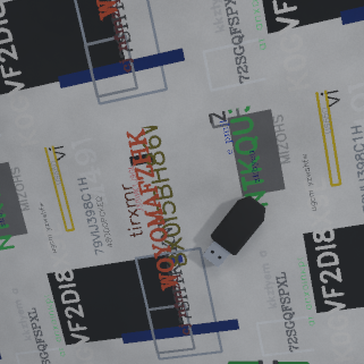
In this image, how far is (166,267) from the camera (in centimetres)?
28.2

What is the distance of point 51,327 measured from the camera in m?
0.30

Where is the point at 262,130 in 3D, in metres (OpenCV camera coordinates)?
(0.045, -0.028, 0.257)

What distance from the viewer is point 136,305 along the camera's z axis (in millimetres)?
290

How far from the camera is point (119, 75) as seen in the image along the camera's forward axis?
27.0 centimetres

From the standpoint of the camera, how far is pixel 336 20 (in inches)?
9.46

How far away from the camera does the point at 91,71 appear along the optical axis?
0.27 meters

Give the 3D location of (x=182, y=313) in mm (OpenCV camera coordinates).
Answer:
(0, 81, 284)

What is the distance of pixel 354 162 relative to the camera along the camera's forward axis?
0.25 meters

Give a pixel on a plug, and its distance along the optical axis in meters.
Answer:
(235, 229), 0.262 meters

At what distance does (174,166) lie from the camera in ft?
0.89
